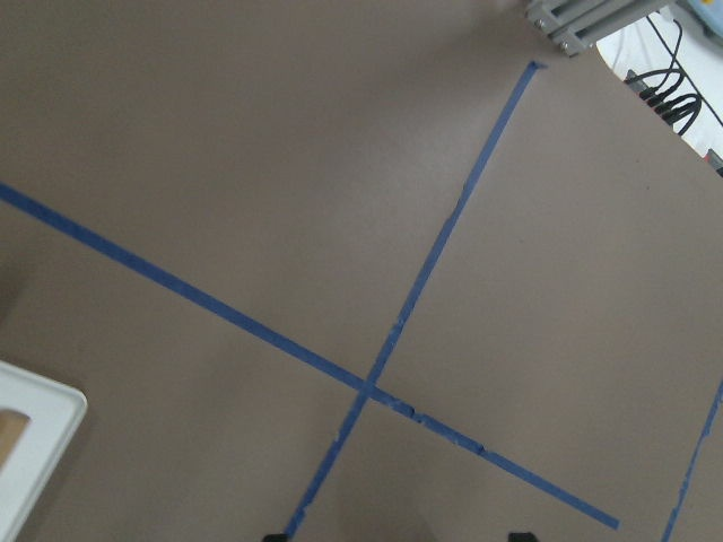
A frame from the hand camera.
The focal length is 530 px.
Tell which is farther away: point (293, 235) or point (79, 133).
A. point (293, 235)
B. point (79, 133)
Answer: A
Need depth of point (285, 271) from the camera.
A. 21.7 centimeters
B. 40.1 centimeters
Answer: B
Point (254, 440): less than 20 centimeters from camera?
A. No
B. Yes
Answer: A
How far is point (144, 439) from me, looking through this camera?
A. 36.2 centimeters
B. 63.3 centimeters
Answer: A
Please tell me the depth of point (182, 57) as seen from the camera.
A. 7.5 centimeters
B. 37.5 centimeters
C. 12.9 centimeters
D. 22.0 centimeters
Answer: B
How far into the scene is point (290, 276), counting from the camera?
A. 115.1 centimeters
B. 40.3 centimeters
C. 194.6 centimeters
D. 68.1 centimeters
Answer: B
